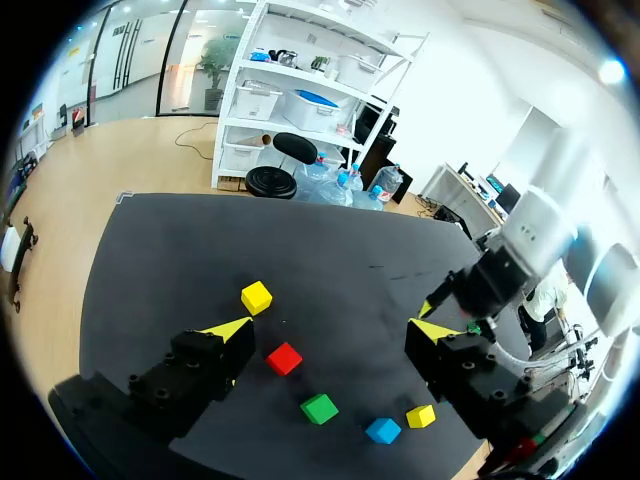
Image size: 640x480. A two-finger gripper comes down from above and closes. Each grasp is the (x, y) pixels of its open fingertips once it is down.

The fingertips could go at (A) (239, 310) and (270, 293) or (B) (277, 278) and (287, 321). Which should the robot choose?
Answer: A

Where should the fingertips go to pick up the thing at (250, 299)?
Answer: [[244, 287], [266, 316]]

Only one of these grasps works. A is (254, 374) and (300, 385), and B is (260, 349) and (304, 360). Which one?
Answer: B

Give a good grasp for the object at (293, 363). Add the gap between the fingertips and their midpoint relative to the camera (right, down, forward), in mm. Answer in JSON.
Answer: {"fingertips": [[267, 346], [296, 375]], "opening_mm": 52, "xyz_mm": [-60, 147, 230]}

